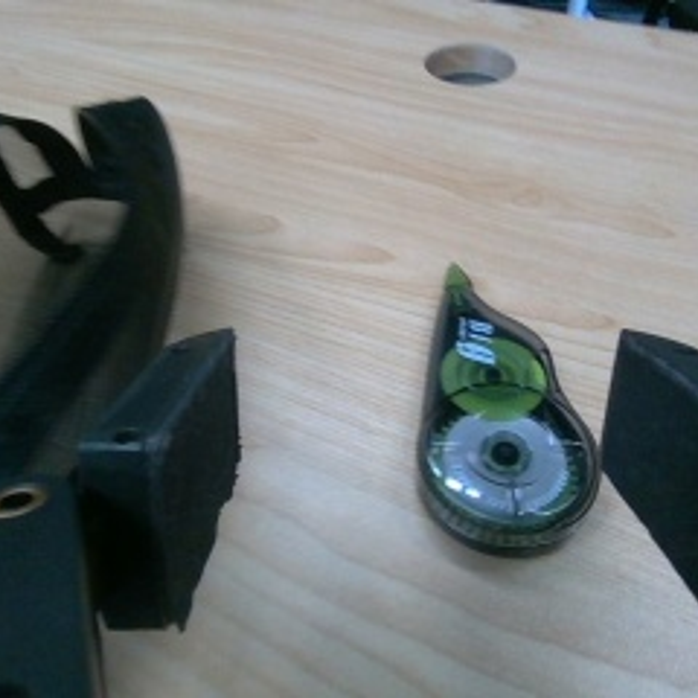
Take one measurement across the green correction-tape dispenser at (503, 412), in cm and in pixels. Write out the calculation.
Actual span ≈ 4.3 cm
Opposite edges: (427, 403), (583, 423)
Span in the image = √((583 − 427)² + (423 − 403)²) = 157 px
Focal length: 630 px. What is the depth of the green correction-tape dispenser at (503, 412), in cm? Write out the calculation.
Depth = focal length × actual span ÷ span in the image = 630 × 4.3 ÷ 157 = 17.3 cm
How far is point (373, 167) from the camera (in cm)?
28.3
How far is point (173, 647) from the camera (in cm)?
15.4
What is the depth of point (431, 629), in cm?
15.4
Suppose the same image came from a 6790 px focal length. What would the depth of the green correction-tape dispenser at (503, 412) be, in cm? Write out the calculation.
Depth = focal length × actual span ÷ span in the image = 6790 × 4.3 ÷ 157 = 186.0 cm
